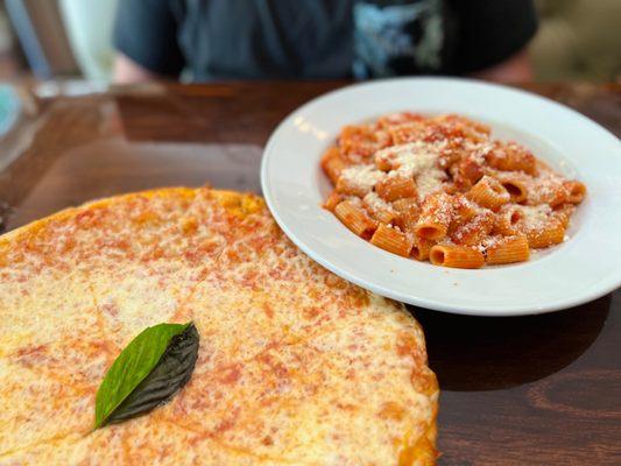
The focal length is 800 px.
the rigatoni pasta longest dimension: 16.6 cm
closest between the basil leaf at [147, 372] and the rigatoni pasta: the basil leaf
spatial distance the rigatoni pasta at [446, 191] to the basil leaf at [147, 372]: 22.1 cm
